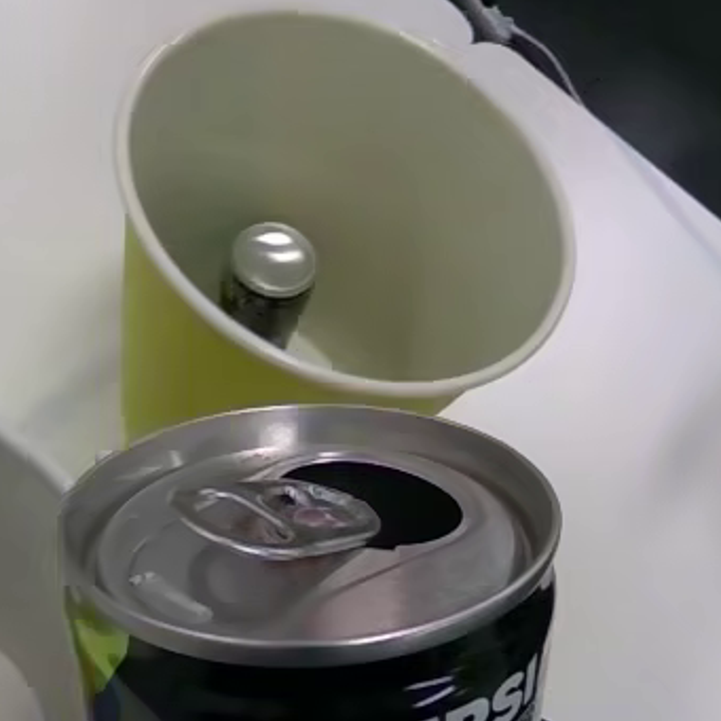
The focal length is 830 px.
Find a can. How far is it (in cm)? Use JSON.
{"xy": [269, 278], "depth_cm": 44.7}
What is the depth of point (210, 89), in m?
0.395
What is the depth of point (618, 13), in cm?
243.4
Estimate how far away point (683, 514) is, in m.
0.627
